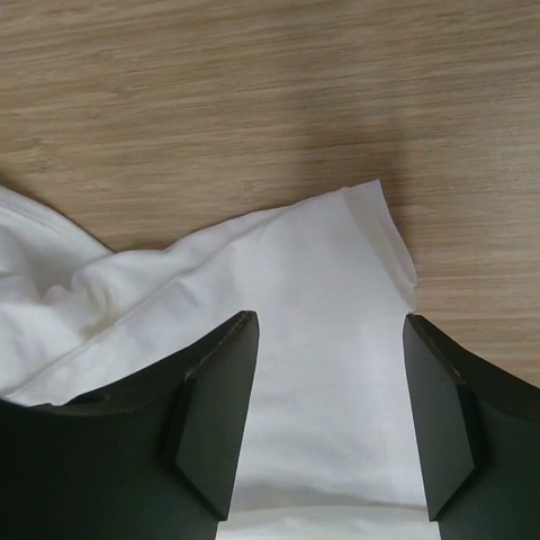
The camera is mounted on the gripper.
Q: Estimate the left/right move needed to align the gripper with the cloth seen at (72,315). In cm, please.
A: 12.3 cm left
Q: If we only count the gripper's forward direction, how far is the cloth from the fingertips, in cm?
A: 3.5 cm
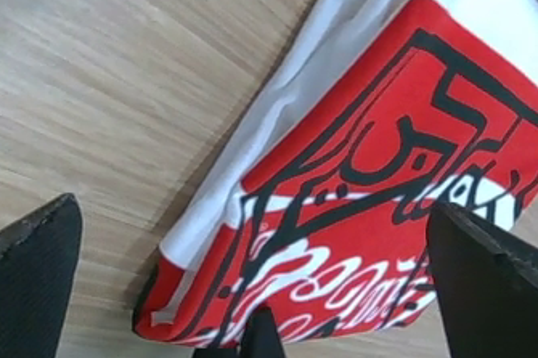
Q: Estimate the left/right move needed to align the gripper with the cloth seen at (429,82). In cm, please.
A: 7.1 cm right
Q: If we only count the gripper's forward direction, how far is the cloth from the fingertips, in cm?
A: 10.5 cm
